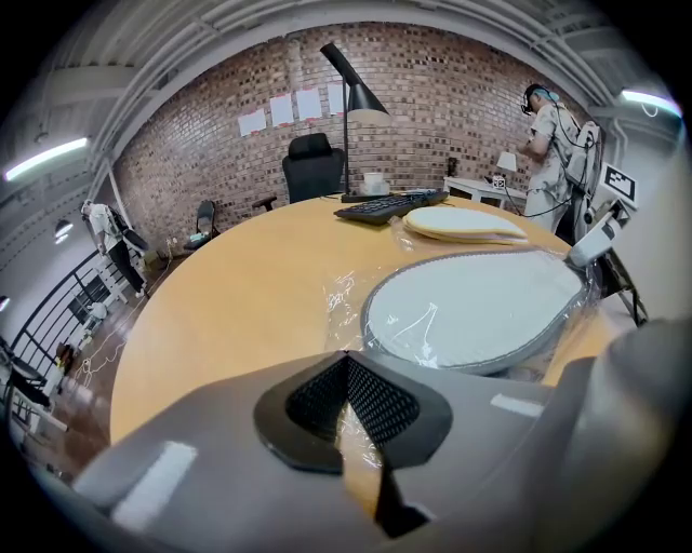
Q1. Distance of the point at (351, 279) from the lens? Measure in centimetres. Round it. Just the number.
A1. 19

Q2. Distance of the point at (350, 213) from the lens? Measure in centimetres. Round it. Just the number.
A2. 33

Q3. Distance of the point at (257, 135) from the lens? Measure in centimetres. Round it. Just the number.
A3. 122

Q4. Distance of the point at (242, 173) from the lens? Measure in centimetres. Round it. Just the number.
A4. 145

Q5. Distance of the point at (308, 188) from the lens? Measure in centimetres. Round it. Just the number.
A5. 121

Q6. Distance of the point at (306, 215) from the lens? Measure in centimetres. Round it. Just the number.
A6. 44

